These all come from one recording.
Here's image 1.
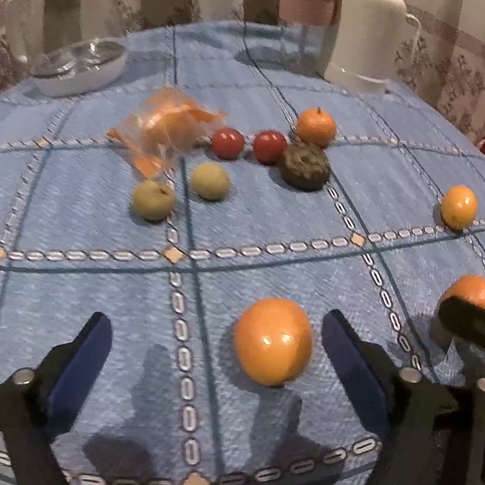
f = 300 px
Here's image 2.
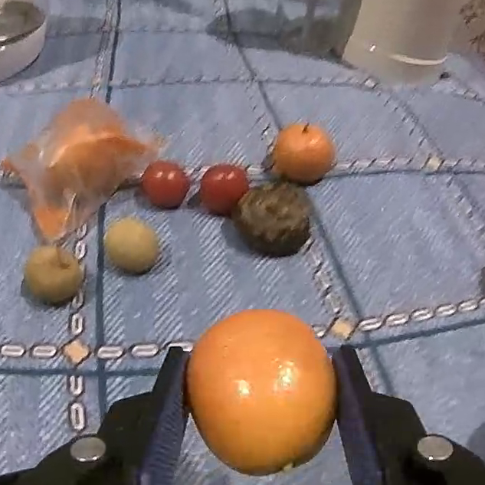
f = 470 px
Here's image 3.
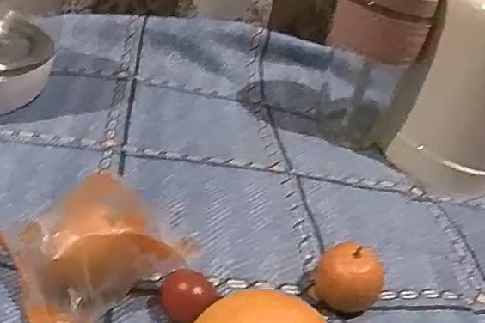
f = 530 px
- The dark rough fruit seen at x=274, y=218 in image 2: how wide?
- 0.043m
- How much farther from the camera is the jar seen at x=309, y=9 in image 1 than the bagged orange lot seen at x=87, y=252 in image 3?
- 0.096m
